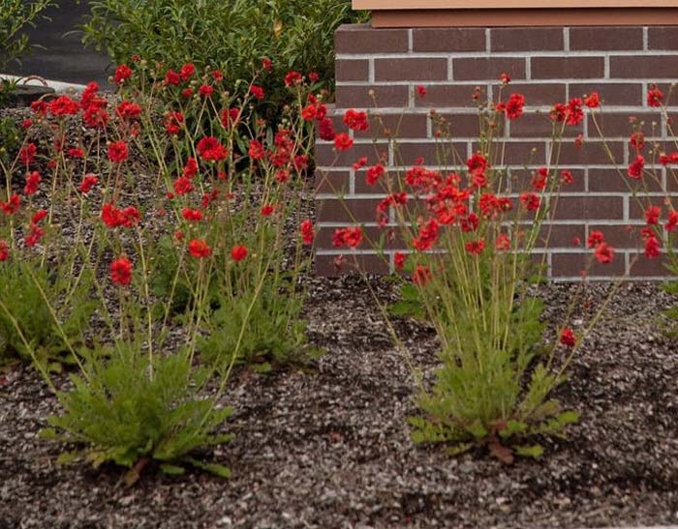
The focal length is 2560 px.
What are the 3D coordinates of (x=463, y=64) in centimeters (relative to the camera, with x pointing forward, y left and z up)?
(1008, -49, 79)

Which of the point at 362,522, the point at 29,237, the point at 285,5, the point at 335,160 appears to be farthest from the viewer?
the point at 285,5

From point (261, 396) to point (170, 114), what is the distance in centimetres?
181

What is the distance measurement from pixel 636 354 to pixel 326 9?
5278 millimetres

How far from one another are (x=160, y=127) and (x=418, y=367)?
19.5ft

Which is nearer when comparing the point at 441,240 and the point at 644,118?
the point at 441,240

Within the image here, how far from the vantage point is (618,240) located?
1026cm

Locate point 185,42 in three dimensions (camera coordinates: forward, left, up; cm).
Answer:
(1335, 80, 116)

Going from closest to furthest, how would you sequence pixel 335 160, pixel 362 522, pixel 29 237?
1. pixel 362 522
2. pixel 29 237
3. pixel 335 160

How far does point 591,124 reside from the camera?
10141 millimetres

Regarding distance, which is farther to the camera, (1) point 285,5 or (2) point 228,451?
(1) point 285,5

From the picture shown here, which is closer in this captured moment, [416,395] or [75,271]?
[416,395]

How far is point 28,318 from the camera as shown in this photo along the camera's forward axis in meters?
8.22

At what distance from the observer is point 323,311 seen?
9.35 m

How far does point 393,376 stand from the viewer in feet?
26.4

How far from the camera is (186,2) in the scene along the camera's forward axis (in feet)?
44.4

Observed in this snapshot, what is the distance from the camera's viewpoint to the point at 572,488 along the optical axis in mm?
6655

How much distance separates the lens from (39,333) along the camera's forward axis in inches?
327

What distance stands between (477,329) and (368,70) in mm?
3205

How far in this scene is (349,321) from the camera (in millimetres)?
9101

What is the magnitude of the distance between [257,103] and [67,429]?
261 inches

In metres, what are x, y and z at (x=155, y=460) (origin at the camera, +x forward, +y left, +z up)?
(6.91, 0.50, -0.53)

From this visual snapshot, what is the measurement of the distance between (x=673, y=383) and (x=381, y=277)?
2365mm
